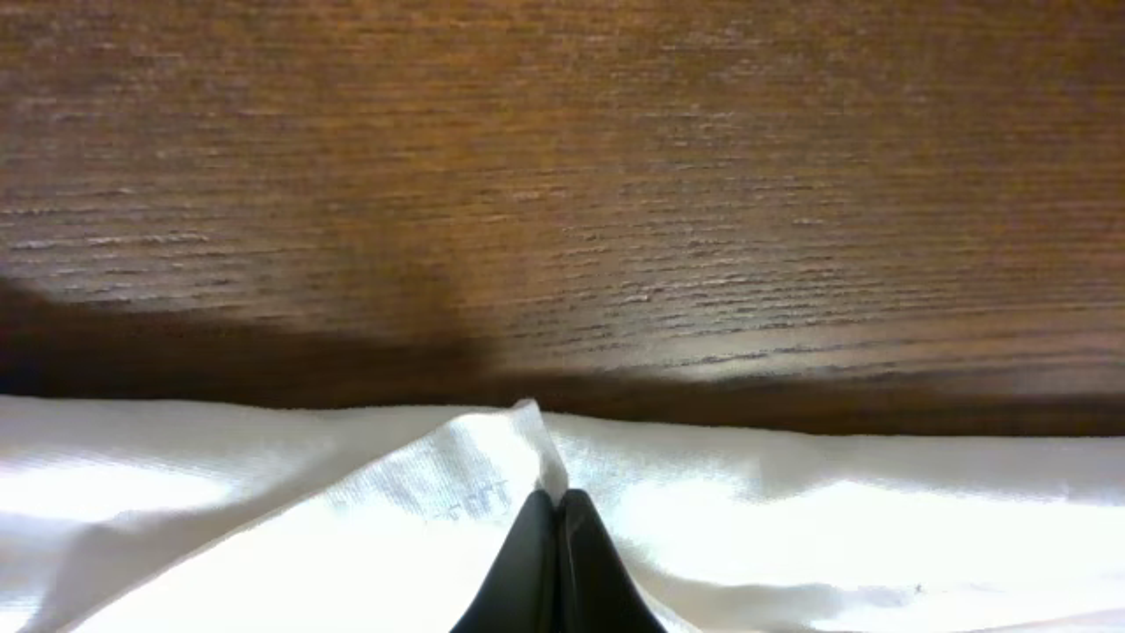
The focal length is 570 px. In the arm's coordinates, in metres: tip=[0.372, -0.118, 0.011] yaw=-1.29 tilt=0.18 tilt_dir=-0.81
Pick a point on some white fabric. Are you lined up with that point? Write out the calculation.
White fabric: at (204, 517)
Where the gripper would land: (552, 486)
Error right in the picture ≈ -0.062 m
Error up in the picture ≈ -0.004 m
Picture right, in the arm's axes = (cos(yaw), sin(yaw)) = (cos(-1.29), sin(-1.29)) = (0.277, -0.961)
Picture up, in the arm's axes = (-sin(yaw), cos(yaw)) = (0.961, 0.277)
Move = error right * picture right + error up * picture up = -0.062 * (0.277, -0.961) + (-0.004) * (0.961, 0.277) = (-0.021, 0.058) m
Goal = tip + move = (0.372, -0.118) + (-0.021, 0.058) = (0.351, -0.060) m
Distance to move = sqrt((-0.021)^2 + 0.058^2) = 0.062 m
Lined up (within 0.02 m)? 0.062 >= 0.02, so no
